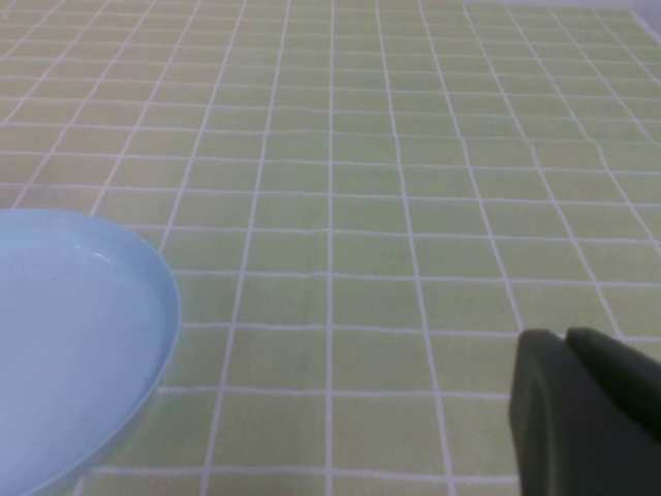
the blue plate at (63, 332) camera distance:
0.337 m
dist the blue plate at (63, 332) to point (290, 349):
0.122 m
point (545, 342) depth (from camera):
0.109 m
Euclidean point (472, 416)–point (260, 195):
0.225 m
point (260, 195) minus point (290, 349) depth:
0.115 m
dist point (573, 103) to point (635, 69):
0.125 m
point (33, 238) depth value:
0.386 m
point (472, 416) depth value:
0.310 m
